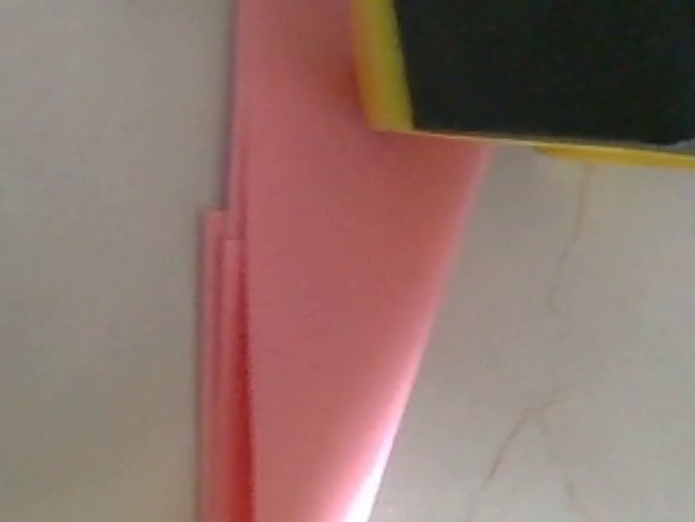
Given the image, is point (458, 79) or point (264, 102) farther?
point (264, 102)

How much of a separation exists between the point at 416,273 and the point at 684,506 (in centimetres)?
8.3

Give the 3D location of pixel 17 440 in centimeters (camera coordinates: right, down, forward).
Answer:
(-4.4, 2.4, 12.2)

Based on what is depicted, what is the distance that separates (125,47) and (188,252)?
31 millimetres

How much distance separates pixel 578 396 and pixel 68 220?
10.0 cm

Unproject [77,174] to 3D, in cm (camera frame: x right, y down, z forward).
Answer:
(-3.7, -1.2, 12.6)

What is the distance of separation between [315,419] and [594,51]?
7.8 centimetres

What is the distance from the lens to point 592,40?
0.289 ft

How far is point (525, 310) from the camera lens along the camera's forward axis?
6.53 inches

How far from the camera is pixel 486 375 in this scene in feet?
0.53

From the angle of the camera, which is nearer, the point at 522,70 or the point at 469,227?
the point at 522,70

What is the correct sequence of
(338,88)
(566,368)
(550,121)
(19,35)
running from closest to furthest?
(550,121)
(19,35)
(338,88)
(566,368)

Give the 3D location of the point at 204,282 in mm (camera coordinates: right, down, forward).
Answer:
(-21, 3, 135)

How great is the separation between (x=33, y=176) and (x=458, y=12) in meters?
0.06

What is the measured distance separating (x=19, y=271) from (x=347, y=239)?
0.05 metres

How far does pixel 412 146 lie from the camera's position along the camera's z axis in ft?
0.50

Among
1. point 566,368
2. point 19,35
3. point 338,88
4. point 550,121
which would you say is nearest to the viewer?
point 550,121

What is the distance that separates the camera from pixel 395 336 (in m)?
0.15

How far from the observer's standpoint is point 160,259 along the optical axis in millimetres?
132

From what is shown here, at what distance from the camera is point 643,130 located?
0.09 meters

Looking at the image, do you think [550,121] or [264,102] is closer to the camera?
[550,121]

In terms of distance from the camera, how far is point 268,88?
14.0cm

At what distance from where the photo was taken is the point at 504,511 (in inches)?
6.43
